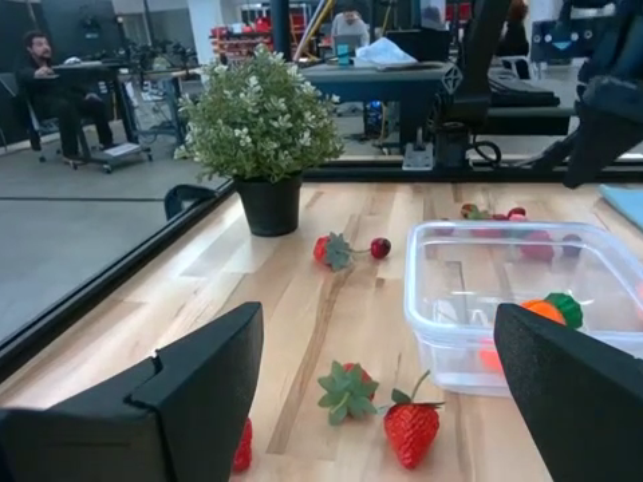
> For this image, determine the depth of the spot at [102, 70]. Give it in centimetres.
338.4
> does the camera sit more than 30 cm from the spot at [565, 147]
yes
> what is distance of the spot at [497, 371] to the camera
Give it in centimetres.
27.4
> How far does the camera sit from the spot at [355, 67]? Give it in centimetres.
97.8
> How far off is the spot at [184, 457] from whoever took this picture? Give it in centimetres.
6.5
